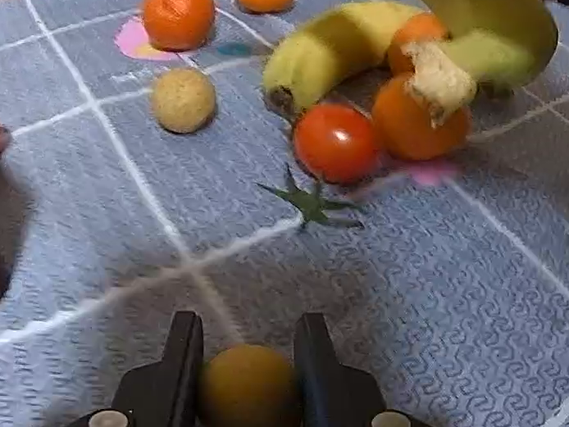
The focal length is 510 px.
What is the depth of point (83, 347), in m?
0.133
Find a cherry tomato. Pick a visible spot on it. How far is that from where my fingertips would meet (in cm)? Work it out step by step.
Where the fingertips would meet: pixel (243, 325), depth ≈ 13.1 cm
Cherry tomato: pixel (338, 145), depth ≈ 17.4 cm
Ahead = object depth - fingertip depth = 17.4 - 13.1 = 4.3 cm
Right of the fingertips ≈ 3.3 cm
Down from the fingertips ≈ -5.2 cm
Distance = √(ahead² + right² + down²) = √(4.3² + 3.3² + (-5.2)²) = 7.5 cm
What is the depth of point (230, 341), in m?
0.137
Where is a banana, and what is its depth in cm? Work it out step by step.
Pixel: (347, 38)
Edges: (317, 15), (354, 74)
Apparent span = √((354 - 317)² + (74 - 15)²) = 70 px
True span ≈ 3.3 cm
Depth = focal length · true span / apparent span = 510 · 3.3 / 70 = 24.0 cm
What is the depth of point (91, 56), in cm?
26.5
